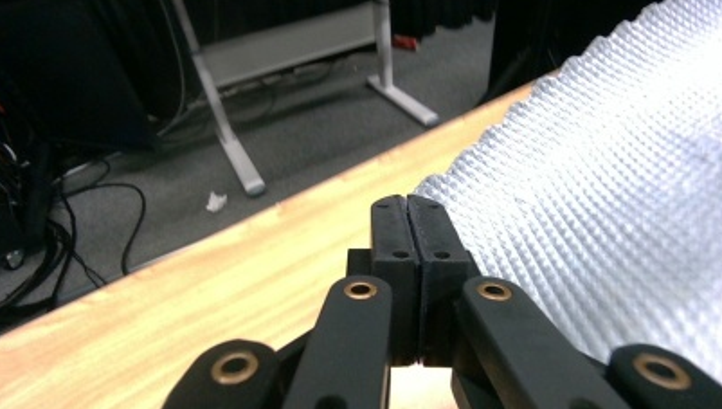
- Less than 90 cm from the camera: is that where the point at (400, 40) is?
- No
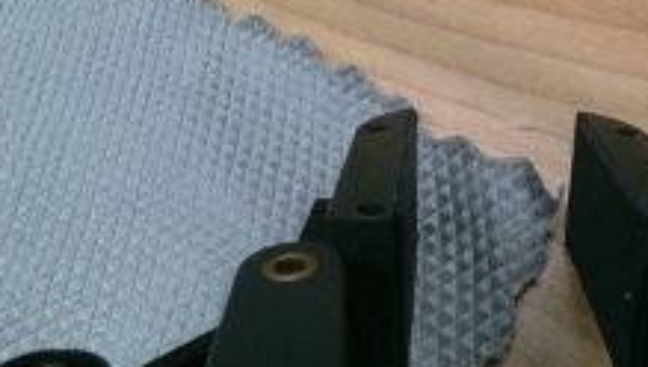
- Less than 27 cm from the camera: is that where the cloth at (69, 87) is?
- Yes
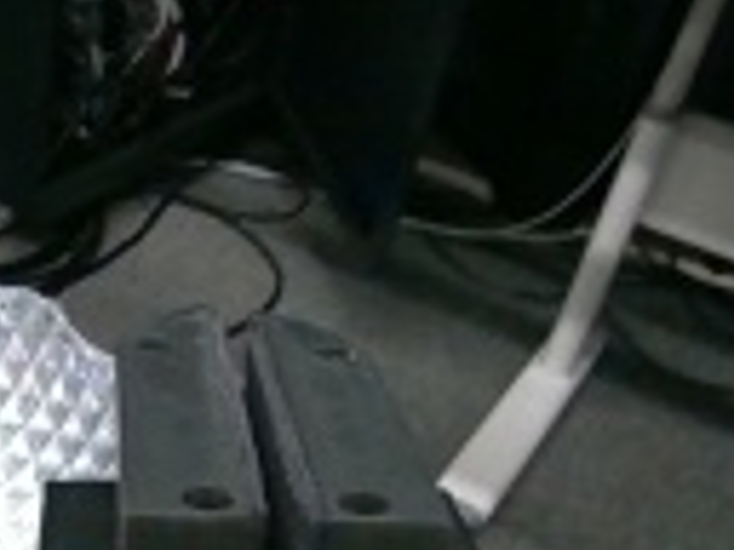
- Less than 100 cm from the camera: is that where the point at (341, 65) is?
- No
